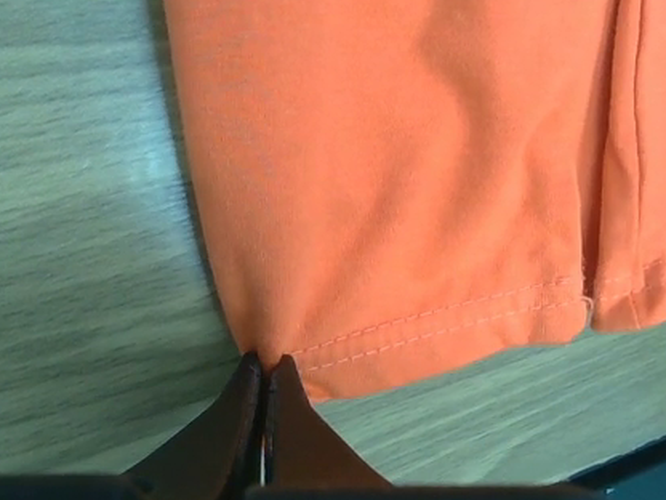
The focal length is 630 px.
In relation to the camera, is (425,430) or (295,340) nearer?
(295,340)

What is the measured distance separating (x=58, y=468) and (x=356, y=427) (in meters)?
0.08

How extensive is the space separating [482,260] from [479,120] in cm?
3.7

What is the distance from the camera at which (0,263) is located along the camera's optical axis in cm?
11.5

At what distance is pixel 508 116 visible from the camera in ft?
0.49

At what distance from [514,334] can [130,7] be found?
12.9 centimetres

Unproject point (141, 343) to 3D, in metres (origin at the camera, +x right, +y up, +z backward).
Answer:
(-0.042, -0.021, -0.135)

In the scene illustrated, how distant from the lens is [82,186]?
11.7 cm

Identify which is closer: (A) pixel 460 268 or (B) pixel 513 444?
(A) pixel 460 268

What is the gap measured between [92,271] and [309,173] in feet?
0.16

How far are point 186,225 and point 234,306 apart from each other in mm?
21

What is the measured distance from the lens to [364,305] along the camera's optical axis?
0.15m

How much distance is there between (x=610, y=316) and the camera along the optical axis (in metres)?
0.20

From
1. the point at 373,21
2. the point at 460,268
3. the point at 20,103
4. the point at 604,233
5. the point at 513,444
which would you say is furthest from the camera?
the point at 513,444

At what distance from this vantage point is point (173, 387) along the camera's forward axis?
14.3 cm

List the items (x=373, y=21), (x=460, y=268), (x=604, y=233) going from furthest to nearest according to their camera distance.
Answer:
1. (x=604, y=233)
2. (x=460, y=268)
3. (x=373, y=21)

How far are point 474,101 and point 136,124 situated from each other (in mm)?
76

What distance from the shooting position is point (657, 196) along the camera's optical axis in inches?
7.42

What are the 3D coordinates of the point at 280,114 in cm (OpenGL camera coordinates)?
(-1.1, 2.7, -12.6)

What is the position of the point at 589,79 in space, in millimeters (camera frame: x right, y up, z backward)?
(64, 43, -164)

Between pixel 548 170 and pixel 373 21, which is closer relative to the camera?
pixel 373 21

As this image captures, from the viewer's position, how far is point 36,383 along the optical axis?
127mm

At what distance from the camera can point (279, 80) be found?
12.4 centimetres
